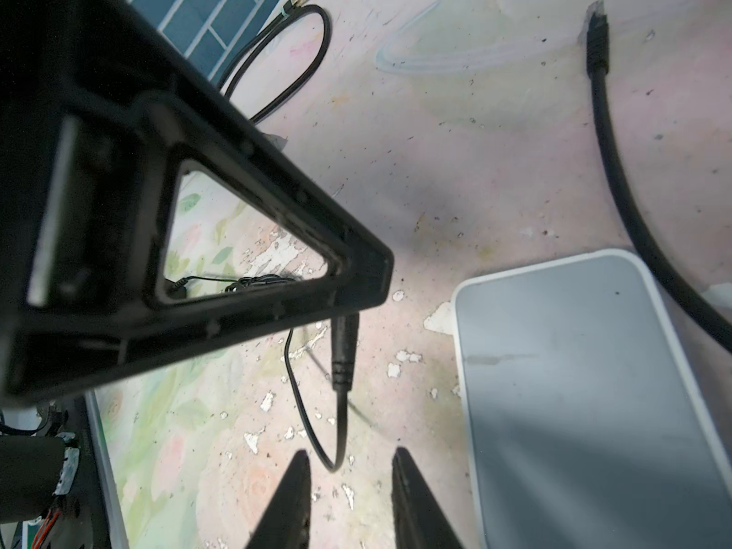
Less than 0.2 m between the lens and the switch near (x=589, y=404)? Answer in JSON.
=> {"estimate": true}
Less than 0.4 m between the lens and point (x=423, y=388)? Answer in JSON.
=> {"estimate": true}
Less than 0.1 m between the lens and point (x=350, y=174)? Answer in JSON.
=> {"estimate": false}
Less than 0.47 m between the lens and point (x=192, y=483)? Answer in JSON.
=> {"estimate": true}
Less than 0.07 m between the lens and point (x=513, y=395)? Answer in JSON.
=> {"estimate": false}
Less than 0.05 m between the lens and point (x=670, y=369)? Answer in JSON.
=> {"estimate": false}
